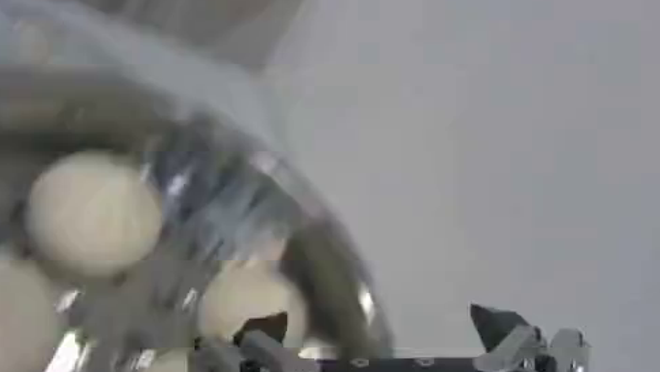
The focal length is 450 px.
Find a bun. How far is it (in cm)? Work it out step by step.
Location: (94, 211)
Edges: (56, 162), (130, 265)
Span in pixels = √((130 − 56)² + (265 − 162)²) = 127 px
Real span ≈ 7.5 cm
Depth = focal length × real span ÷ span in pixels = 450 × 7.5 ÷ 127 = 26.6 cm
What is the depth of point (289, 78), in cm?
74.5
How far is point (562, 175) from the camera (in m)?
0.41
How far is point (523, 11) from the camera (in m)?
0.47
